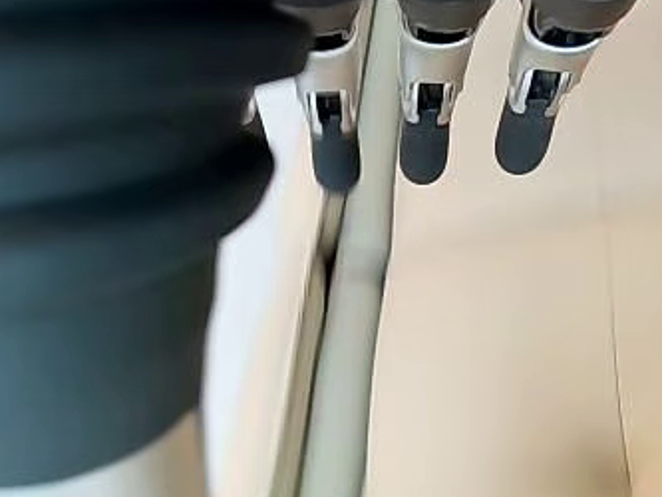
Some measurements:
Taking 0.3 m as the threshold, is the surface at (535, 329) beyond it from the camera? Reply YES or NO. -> YES
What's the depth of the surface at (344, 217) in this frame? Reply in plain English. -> 0.612 m from the camera.
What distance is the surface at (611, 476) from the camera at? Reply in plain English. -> It's about 0.366 m away.
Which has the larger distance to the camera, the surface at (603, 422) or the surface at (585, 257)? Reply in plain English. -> That's the surface at (585, 257).
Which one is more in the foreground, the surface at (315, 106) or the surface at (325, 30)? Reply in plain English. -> The surface at (325, 30) is nearer.
